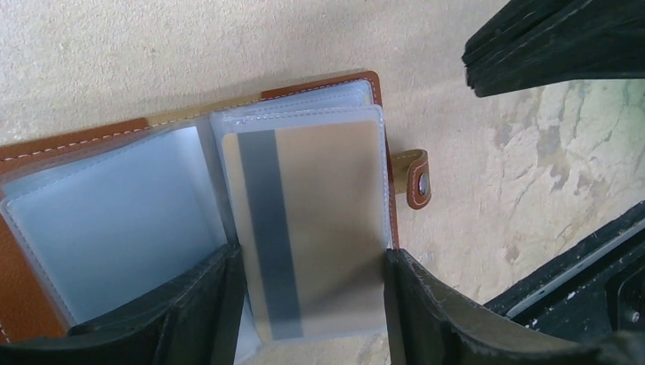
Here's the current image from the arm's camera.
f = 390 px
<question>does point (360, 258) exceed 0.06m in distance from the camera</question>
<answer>yes</answer>
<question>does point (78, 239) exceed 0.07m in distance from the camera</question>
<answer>yes</answer>
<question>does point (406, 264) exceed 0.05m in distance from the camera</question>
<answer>yes</answer>
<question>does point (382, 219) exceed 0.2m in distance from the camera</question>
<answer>no</answer>
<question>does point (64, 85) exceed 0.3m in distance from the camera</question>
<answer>no</answer>
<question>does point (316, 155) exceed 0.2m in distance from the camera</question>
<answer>no</answer>
